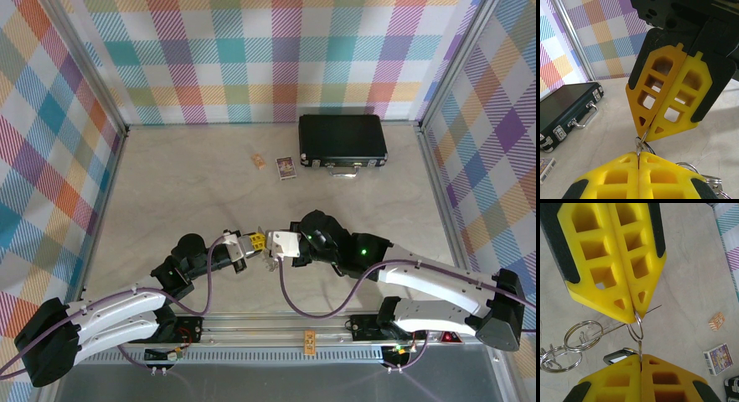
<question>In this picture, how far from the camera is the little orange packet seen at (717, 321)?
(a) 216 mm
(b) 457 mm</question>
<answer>(b) 457 mm</answer>
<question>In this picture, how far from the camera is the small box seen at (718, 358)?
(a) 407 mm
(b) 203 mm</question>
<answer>(a) 407 mm</answer>
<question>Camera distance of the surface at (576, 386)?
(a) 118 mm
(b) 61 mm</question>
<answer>(b) 61 mm</answer>
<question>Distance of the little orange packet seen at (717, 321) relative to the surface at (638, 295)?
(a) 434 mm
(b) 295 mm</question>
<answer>(a) 434 mm</answer>
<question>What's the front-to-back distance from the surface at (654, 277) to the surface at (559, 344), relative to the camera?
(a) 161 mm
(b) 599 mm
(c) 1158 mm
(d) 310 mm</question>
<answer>(a) 161 mm</answer>
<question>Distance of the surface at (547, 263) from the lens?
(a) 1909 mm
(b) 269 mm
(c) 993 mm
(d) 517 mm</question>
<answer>(b) 269 mm</answer>
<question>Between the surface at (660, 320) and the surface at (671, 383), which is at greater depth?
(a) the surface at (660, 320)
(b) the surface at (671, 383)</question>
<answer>(a) the surface at (660, 320)</answer>
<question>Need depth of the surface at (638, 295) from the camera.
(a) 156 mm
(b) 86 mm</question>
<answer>(b) 86 mm</answer>
